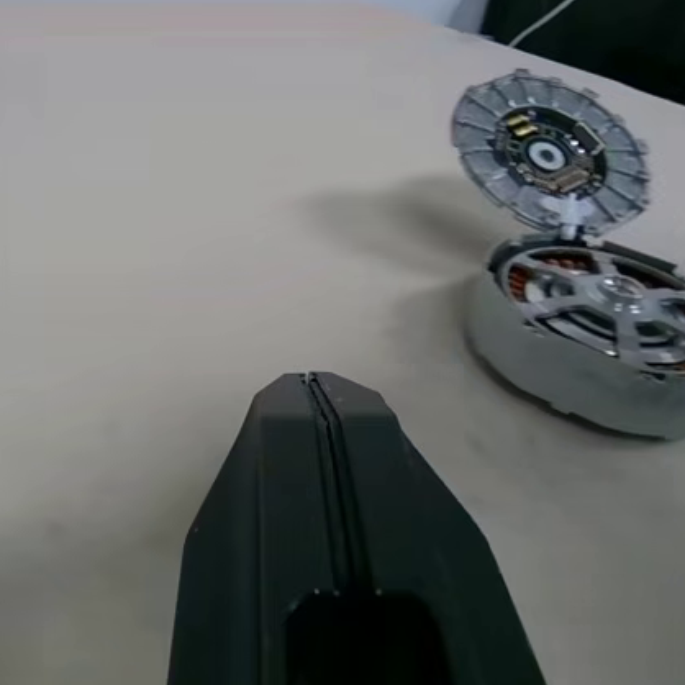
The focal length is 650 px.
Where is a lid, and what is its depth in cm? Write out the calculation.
Pixel: (551, 156)
Edge pixels: (482, 85), (620, 223)
Apparent size = sqrt((620 - 482)**2 + (223 - 85)**2) = 195 px
Actual size ~ 8.3 cm
Distance = focal length * actual size / apparent size = 650 * 8.3 / 195 = 27.7 cm
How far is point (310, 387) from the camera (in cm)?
9.0
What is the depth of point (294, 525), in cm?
6.2
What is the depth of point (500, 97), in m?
0.28
